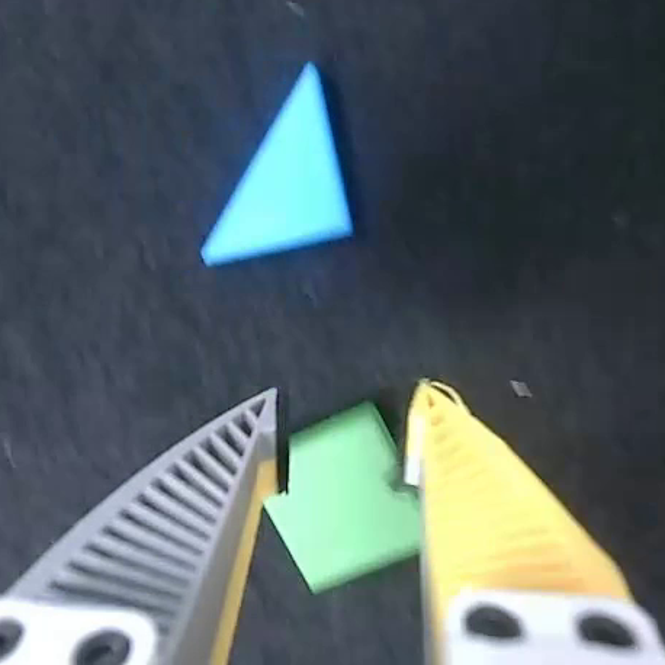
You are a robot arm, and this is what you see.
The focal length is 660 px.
Query: Turn the image a quarter turn anticlockwise: which of the blue triangle or the green square is then nearer the right-hand edge?
Result: the green square
Query: In top-left-origin pixel coordinates, is the y of the green square minus the y of the blue triangle negative or positive?
Result: positive
